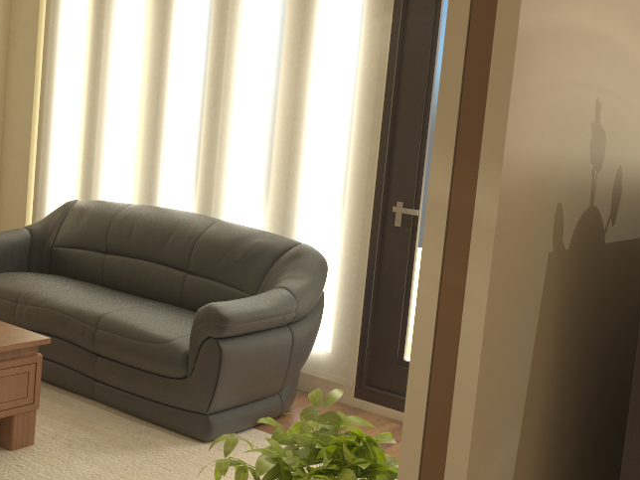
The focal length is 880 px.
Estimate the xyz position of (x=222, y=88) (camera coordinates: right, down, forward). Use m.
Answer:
(-0.59, -0.91, 5.27)

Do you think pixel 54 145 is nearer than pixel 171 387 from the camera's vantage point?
No

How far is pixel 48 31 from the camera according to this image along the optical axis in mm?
6196

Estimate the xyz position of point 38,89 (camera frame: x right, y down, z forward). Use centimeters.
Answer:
(-204, -109, 637)

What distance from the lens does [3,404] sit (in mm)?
3711

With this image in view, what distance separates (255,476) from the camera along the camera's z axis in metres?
1.69

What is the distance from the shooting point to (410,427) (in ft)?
4.27

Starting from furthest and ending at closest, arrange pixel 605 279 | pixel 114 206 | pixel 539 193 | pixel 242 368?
1. pixel 114 206
2. pixel 242 368
3. pixel 605 279
4. pixel 539 193

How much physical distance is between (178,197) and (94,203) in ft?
1.76

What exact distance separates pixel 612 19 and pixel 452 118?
1.42ft

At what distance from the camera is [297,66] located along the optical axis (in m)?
4.93

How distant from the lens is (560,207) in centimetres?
139

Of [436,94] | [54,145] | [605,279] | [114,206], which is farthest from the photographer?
[54,145]

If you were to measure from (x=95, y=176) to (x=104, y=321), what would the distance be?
5.90 feet

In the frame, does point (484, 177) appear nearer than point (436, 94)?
Yes

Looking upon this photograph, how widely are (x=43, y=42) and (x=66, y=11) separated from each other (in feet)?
1.28

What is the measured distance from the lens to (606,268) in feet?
5.37

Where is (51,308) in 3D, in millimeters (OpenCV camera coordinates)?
(-1412, 359, 4656)

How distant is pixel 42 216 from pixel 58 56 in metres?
1.14

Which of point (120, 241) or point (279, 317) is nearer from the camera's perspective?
point (279, 317)

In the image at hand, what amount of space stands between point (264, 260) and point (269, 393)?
0.71 metres

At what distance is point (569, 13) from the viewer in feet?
4.30

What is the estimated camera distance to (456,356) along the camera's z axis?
1.25 meters
